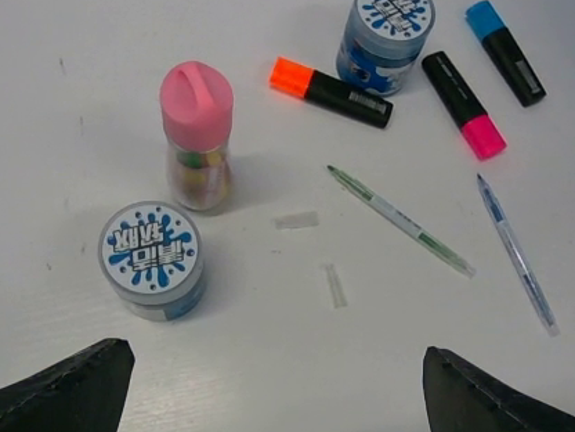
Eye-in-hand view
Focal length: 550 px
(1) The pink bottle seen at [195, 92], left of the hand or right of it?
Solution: Left
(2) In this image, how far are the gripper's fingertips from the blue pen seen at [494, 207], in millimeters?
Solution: Approx. 358 millimeters
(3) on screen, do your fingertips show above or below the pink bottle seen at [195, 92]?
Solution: Below
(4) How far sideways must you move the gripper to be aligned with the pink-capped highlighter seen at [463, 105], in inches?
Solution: Right 5.7 inches
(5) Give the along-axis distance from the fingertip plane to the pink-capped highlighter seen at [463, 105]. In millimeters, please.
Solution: Approx. 334 millimeters
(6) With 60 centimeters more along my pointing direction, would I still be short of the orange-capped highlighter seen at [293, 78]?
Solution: No
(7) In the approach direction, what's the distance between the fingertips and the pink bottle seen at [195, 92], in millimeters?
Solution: Approx. 192 millimeters
